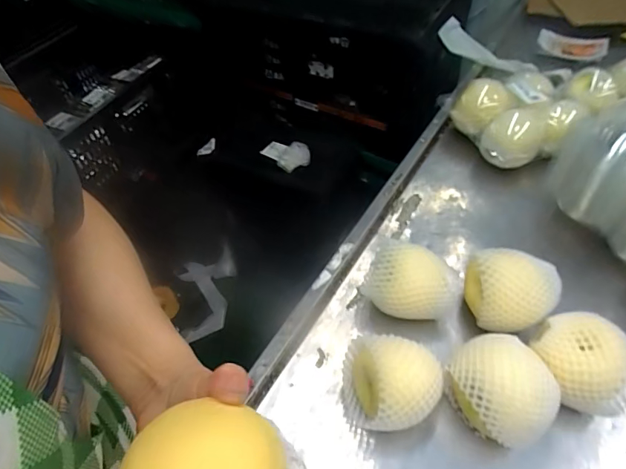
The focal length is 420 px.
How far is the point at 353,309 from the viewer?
0.569 m

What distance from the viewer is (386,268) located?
51.3 cm

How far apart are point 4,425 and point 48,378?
3.1 centimetres

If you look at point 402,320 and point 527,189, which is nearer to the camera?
point 402,320

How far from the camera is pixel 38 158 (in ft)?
0.792

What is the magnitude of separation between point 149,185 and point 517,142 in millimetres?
958

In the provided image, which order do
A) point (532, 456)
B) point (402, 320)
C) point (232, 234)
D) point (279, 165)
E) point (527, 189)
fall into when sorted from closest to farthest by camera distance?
point (532, 456), point (402, 320), point (527, 189), point (279, 165), point (232, 234)

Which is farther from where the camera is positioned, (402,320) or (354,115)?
(354,115)

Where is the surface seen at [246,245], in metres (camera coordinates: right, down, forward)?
(-0.215, 0.035, 1.383)

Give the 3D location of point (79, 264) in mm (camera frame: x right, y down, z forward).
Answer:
(-167, 21, 302)

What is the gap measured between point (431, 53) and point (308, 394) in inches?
29.90

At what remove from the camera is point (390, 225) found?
2.189 ft

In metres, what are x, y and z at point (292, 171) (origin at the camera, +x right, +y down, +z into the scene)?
(-0.052, -0.163, 1.101)

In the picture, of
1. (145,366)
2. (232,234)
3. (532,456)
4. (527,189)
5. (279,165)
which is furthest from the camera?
(232,234)

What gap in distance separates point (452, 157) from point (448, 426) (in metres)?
0.463

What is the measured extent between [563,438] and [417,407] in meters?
0.172

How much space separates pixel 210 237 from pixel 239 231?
0.103m

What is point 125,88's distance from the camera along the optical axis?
1182 mm

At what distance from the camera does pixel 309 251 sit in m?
1.358

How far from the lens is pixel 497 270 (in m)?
0.485

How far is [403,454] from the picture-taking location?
0.460m

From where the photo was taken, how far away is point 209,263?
143.5 cm
